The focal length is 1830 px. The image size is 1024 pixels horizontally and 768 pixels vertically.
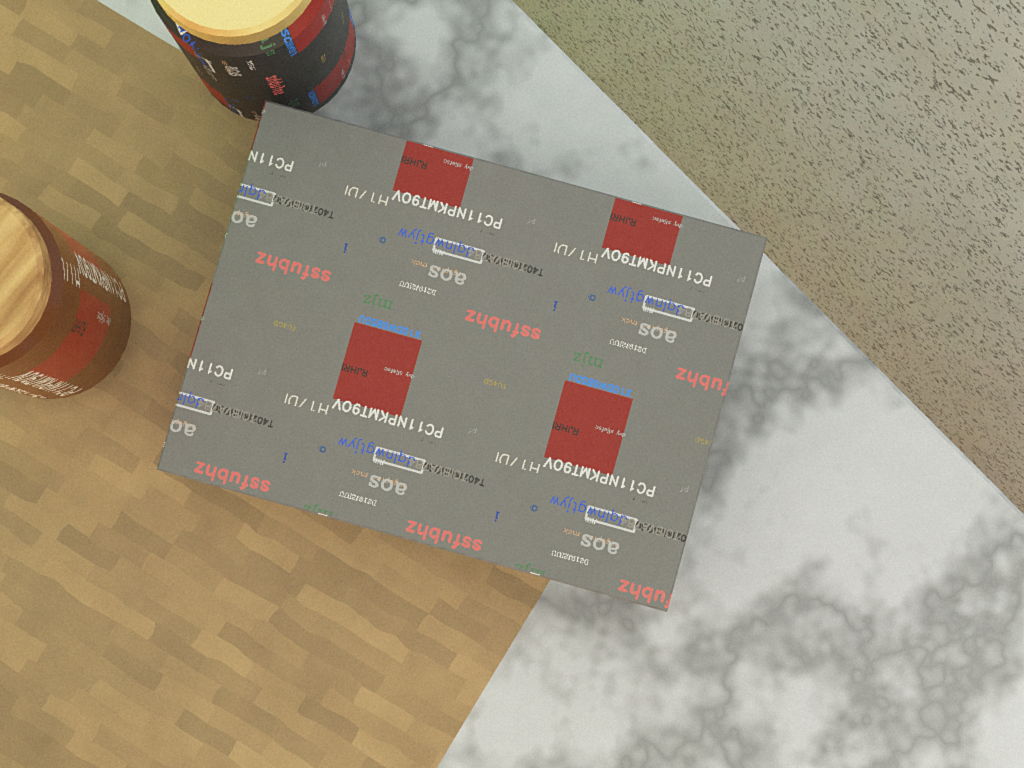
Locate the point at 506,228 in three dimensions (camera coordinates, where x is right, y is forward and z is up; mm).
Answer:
(-2, 746, 63)

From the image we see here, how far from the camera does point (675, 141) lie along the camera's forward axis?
1.342 metres

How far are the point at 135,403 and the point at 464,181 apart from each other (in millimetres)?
179

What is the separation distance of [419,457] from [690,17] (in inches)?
17.49

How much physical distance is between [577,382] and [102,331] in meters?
0.195

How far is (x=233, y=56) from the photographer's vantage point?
2.282 ft

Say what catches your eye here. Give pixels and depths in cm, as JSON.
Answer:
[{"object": "box", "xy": [464, 355], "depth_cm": 74.1}]

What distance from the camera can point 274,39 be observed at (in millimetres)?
694

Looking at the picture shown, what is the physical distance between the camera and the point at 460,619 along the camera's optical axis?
0.792 metres

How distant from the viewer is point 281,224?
2.447ft

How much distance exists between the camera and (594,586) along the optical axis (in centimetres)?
73.3

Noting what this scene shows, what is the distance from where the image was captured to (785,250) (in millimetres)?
1332

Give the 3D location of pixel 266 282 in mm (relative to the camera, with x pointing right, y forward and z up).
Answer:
(-100, 744, 41)

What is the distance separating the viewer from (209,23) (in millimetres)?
676

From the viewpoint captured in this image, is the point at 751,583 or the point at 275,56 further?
the point at 751,583

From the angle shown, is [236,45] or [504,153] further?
[504,153]

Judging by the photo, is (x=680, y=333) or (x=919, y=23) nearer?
(x=680, y=333)

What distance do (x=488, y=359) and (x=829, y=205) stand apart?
0.472 metres
